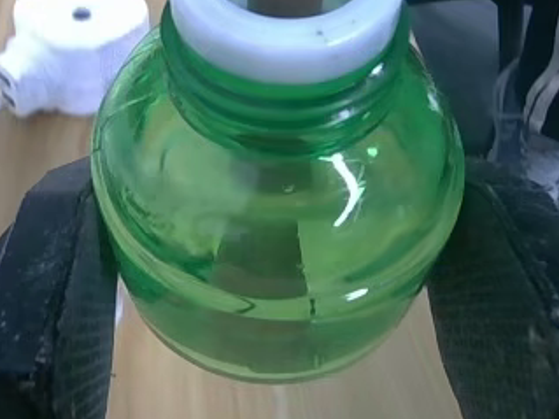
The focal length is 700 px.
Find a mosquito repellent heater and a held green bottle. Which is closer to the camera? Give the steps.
Mosquito repellent heater: at (67, 46), depth ~ 29.1 cm
Held green bottle: at (277, 211), depth ~ 6.8 cm
Compare the depths: 6.8 < 29.1
Closer: held green bottle
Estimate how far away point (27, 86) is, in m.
0.29
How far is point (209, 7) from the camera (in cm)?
5.9
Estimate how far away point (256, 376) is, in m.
0.09
